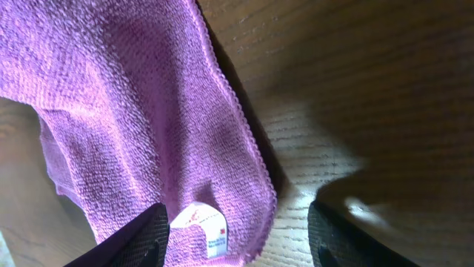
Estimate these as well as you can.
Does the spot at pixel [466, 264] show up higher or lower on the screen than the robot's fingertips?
lower

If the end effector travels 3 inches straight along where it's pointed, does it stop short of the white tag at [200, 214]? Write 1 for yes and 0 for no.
0

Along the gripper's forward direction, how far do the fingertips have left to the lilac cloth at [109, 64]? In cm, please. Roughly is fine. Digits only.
2

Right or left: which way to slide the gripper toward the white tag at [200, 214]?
left

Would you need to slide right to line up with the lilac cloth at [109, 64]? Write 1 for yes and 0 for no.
0

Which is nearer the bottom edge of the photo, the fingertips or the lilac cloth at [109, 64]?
the fingertips

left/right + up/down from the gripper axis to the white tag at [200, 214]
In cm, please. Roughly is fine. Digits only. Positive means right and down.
[-2, 2]

